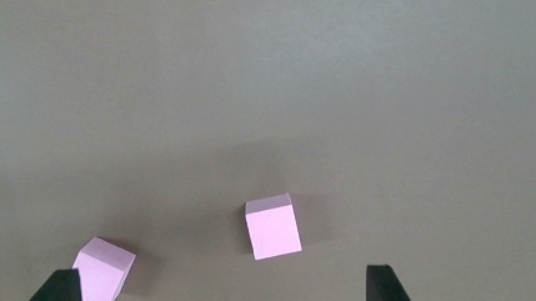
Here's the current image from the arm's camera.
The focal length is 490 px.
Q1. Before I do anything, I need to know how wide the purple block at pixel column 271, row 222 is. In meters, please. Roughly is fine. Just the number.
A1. 0.06

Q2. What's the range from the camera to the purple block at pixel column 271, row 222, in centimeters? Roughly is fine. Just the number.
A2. 60

